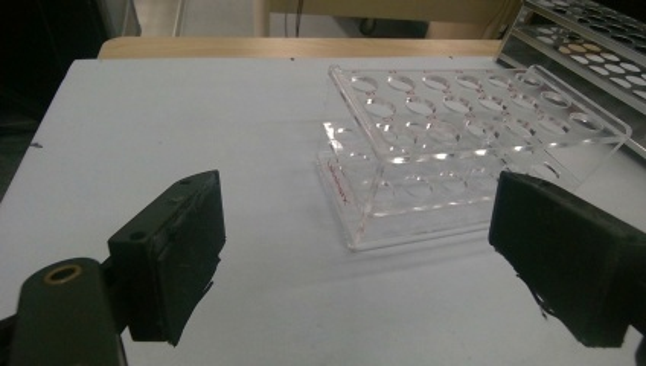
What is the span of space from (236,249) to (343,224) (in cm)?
6.4

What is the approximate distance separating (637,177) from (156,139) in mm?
388

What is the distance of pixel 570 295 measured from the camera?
2.92 inches

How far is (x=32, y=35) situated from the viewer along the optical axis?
3.109 feet

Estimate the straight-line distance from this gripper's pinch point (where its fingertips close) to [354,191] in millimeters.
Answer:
72

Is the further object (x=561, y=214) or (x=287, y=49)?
(x=287, y=49)

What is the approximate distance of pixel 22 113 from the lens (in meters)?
1.049

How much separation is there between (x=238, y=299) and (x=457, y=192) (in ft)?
0.443

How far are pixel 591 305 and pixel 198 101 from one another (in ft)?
0.912

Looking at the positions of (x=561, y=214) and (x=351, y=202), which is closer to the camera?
(x=561, y=214)

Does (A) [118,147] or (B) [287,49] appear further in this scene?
(B) [287,49]

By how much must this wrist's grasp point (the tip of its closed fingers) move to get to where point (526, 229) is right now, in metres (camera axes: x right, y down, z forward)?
(0.045, 0.010, -0.024)

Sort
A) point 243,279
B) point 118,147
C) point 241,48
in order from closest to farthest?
point 243,279, point 118,147, point 241,48

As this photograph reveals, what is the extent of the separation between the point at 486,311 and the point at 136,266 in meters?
0.174

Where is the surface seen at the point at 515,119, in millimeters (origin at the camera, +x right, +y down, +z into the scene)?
(107, -35, 182)

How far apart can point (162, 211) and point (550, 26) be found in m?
0.441

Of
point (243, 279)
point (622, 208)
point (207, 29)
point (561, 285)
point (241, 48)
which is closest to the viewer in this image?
point (561, 285)

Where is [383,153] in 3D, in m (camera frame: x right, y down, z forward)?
(0.027, -0.013, 0.146)

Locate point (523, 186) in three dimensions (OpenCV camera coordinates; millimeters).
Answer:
(54, 1, 89)

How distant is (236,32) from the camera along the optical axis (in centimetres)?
209.0

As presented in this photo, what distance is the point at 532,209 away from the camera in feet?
0.281

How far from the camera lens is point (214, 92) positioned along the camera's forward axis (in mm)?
288

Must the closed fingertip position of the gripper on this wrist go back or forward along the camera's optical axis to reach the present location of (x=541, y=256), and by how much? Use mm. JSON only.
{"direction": "back", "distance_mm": 29}

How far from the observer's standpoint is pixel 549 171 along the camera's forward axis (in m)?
0.201

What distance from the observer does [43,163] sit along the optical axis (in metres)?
0.207

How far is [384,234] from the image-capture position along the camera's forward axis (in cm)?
20.1

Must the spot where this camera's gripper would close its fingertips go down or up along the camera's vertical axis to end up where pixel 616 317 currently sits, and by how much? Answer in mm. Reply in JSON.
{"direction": "down", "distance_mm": 26}
